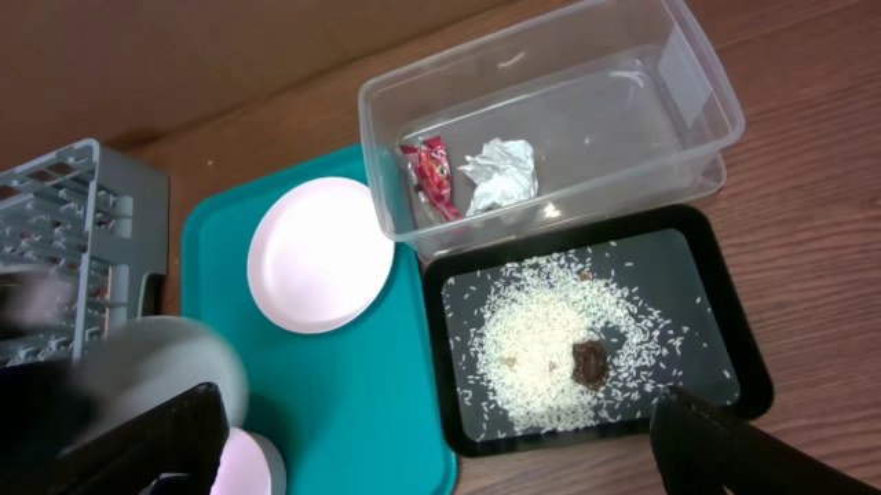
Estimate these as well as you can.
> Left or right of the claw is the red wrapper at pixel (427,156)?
left
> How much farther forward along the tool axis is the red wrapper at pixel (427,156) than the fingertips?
43.5 centimetres
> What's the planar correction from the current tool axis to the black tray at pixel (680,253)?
right: 23.0 centimetres, down: 11.2 centimetres
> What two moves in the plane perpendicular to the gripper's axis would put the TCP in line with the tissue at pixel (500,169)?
right: 6.1 centimetres, down: 4.5 centimetres
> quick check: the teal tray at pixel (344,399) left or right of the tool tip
left
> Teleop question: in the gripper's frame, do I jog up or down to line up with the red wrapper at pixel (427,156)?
down
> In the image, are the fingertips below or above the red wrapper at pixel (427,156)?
below
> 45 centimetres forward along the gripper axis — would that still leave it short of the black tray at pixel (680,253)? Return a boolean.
false
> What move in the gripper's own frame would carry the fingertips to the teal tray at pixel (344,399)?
left: 9.9 centimetres, down: 27.2 centimetres, forward: 28.8 centimetres
